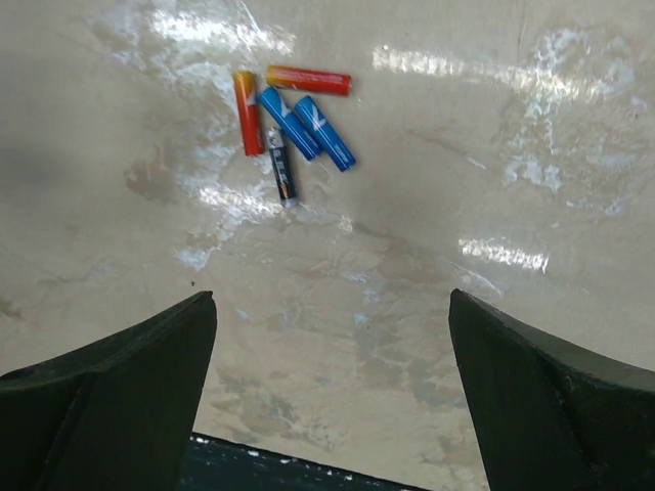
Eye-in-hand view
Operator: Camera-to-spot at (x=278, y=159) range? Roughly is fine. Answer in a sentence.
Robot: Seen from the camera, the spot at (x=278, y=159) lies at a depth of 217 mm.
Operator: the depth at the spot at (x=436, y=31)? Roughly is fine. Answer in a sentence.
Robot: The spot at (x=436, y=31) has a depth from the camera of 194 mm.
Operator: Which is further off, the spot at (x=423, y=339) or the spot at (x=441, y=168)? Answer in a sentence.
Robot: Of the spot at (x=423, y=339) and the spot at (x=441, y=168), the camera is farther from the spot at (x=423, y=339).
Operator: depth from camera for the spot at (x=168, y=402)
Roughly is fine. Answer in a sentence.
Robot: Along the camera's viewing axis, the spot at (x=168, y=402) is 106 mm out.
